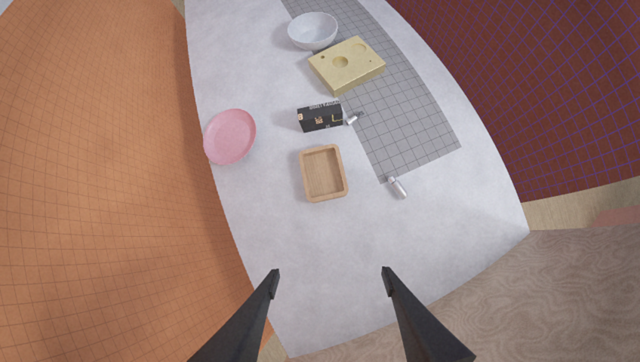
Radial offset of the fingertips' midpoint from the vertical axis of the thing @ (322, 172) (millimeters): 139mm
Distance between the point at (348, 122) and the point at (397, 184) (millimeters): 157mm
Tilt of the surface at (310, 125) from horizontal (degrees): 90°
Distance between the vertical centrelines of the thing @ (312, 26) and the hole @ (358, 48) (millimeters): 129mm
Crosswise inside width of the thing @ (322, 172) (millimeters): 64mm
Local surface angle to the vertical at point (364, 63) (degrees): 90°
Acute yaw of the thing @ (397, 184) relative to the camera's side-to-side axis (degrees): 56°
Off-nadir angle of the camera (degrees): 12°
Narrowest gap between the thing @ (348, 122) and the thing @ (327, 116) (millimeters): 5mm
